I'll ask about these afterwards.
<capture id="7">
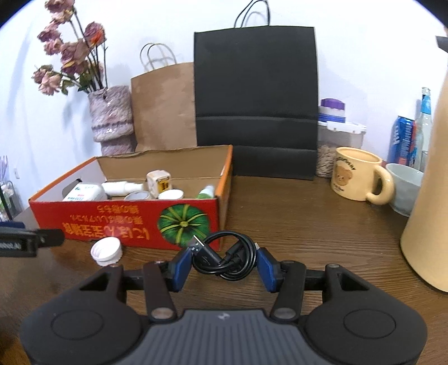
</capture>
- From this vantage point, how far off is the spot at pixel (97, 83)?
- around 43.0 cm
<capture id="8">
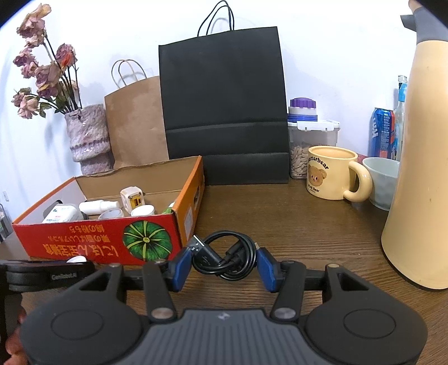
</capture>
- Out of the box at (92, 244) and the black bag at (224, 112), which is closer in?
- the box
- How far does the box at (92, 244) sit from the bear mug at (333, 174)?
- around 36.8 cm
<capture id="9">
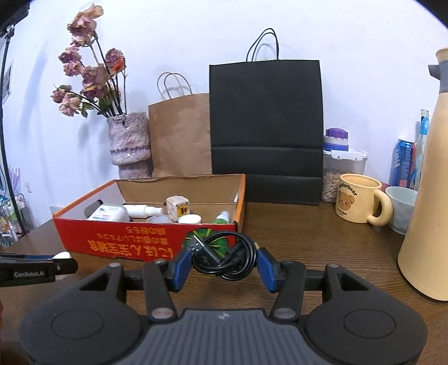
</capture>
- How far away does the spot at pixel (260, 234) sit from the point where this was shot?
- around 34.5 cm
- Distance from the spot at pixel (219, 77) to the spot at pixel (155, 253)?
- around 38.7 cm
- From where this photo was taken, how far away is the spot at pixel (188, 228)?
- around 24.2 cm
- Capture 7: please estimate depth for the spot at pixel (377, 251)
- around 20.8 cm
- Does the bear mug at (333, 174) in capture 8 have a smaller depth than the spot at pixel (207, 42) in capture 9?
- yep
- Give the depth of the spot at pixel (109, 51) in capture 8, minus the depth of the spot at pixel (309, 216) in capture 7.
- 14.0 cm
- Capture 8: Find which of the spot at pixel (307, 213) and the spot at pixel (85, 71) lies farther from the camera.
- the spot at pixel (85, 71)
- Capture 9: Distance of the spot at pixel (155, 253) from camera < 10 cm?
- nope
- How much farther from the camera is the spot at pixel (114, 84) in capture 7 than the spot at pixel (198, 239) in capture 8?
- 37.2 cm
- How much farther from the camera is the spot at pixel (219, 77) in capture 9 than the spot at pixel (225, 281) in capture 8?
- 20.5 cm
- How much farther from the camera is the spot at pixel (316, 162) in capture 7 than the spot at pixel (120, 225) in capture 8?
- 19.1 cm
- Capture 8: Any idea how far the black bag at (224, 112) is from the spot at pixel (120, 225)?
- around 28.8 cm
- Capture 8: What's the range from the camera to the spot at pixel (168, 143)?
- around 42.5 cm
